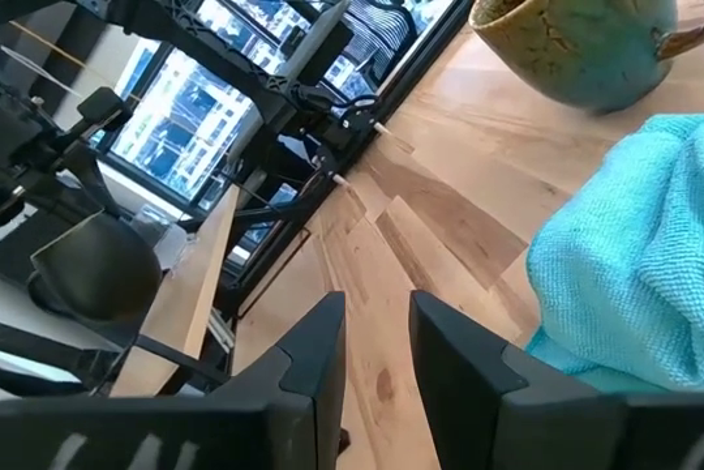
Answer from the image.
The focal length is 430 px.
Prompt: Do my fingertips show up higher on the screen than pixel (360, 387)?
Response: Yes.

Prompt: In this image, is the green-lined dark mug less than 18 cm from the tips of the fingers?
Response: No.

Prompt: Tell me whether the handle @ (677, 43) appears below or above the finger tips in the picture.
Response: Above.

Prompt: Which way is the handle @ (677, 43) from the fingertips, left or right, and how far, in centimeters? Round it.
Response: 18 to the right

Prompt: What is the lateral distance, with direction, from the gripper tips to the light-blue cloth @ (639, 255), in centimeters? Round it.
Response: 11 to the right

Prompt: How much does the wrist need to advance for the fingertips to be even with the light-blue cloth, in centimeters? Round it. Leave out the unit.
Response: 7

